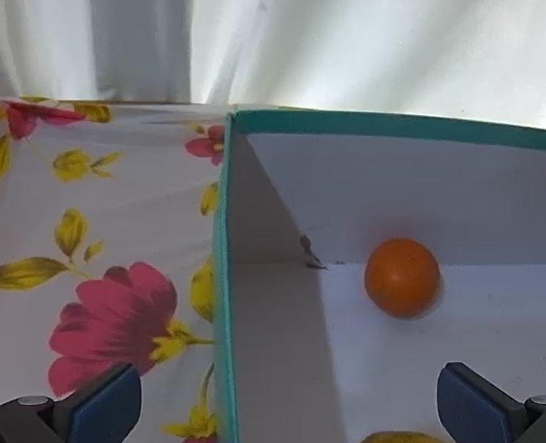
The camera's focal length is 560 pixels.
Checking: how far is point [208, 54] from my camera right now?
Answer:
15.4 inches
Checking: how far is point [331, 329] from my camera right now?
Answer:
11.7 inches
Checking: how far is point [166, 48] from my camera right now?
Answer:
14.7 inches
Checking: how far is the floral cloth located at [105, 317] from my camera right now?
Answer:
11.4 inches
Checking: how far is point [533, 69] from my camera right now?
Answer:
16.1 inches
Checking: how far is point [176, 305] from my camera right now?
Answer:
11.8 inches
